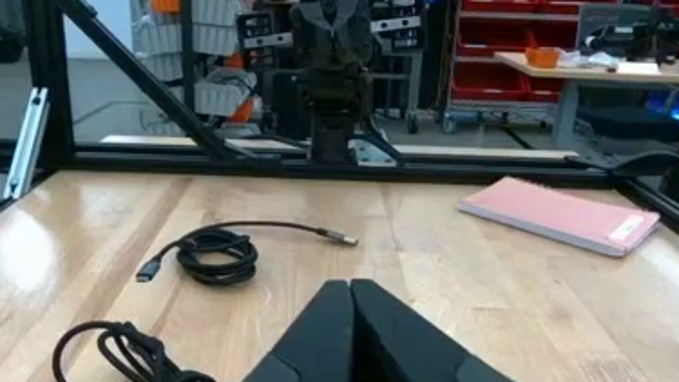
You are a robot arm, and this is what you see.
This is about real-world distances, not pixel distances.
The straight-line distance between point column 410, row 113 and point column 31, row 140 is 410.6 cm.
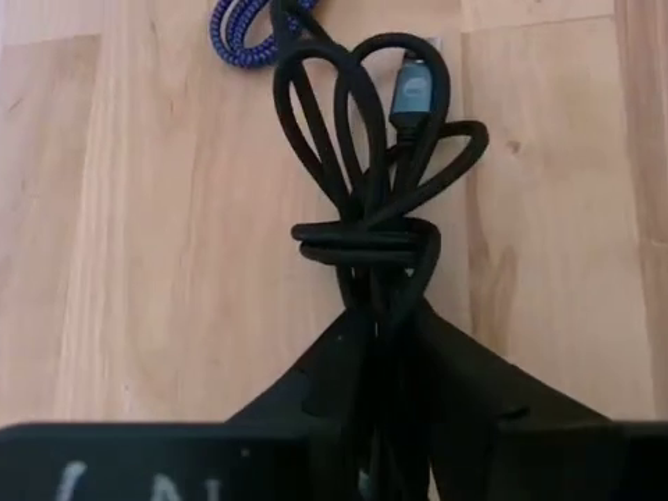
The straight-line distance between point column 594, row 36 and point column 654, row 34 is 1.6 cm.
